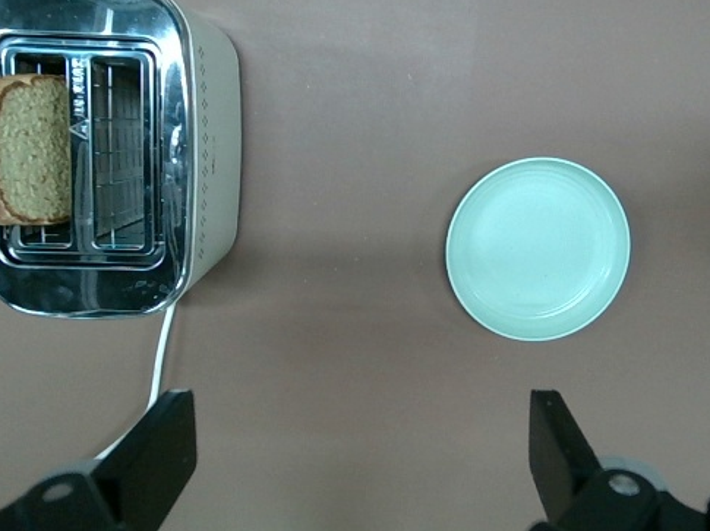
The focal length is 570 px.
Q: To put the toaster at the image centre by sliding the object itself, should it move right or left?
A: right
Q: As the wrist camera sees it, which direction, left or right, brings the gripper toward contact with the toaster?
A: left
